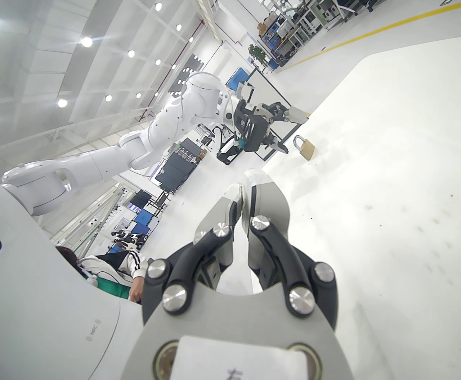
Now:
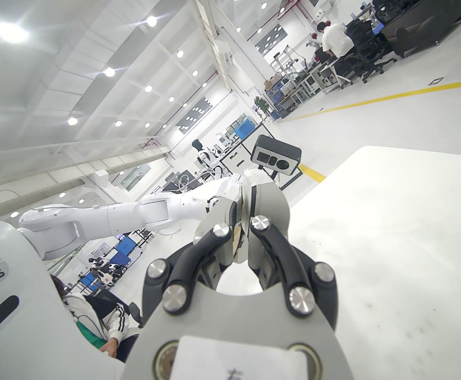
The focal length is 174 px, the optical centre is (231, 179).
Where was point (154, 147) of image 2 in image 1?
[150, 119]
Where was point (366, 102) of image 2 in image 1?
[372, 32]
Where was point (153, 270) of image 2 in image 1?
on the gripper
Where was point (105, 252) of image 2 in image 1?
[126, 226]
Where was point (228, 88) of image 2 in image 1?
[218, 40]
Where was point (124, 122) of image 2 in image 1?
[114, 96]
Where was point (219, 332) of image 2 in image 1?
on the gripper
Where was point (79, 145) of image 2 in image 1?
[75, 127]
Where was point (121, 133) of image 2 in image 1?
[113, 108]
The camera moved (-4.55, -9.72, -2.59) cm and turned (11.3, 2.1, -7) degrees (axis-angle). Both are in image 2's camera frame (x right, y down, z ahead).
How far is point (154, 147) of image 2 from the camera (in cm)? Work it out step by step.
Match in image 1: (150, 119)
Lens distortion: small
With the camera's turn undone = (150, 119) rotated by (-11.3, -2.1, 7) degrees = (152, 145)
Parallax in x = 152 - 154 = -2 px, too small to triangulate
Estimated depth ≈ 659.6 cm
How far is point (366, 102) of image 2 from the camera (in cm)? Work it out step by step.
Match in image 1: (372, 32)
Lens distortion: too large to triangulate
Estimated depth ≈ 258.2 cm
